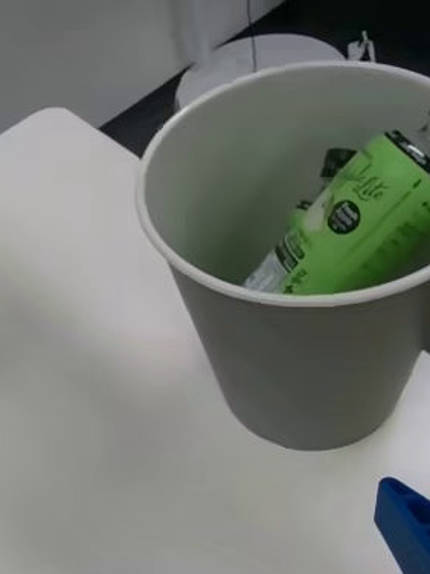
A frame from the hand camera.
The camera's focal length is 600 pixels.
**Does the camera see the point at (224, 128) from a shorter distance than the point at (69, 225)? Yes or no?**
yes

**Tell me how far into the scene the point at (136, 162) sits, measured from the camera. Measure in cm.**
74.9 cm

**Tell me if the point at (89, 83) is farther away than the gray bin at (317, 362). Yes or no?**
yes

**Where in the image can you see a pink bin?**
pink bin not found

